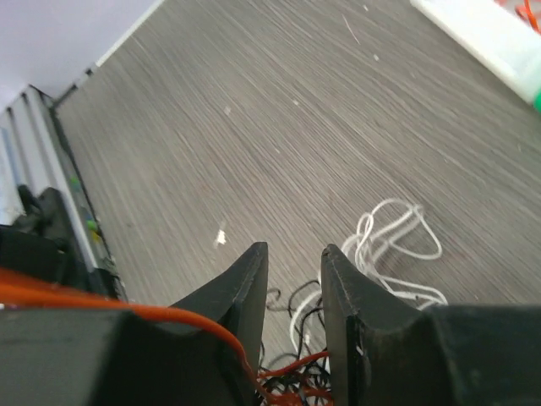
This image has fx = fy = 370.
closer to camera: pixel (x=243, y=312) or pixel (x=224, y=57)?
pixel (x=243, y=312)

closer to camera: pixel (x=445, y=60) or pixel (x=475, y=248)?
pixel (x=475, y=248)

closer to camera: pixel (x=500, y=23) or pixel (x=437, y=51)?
pixel (x=500, y=23)

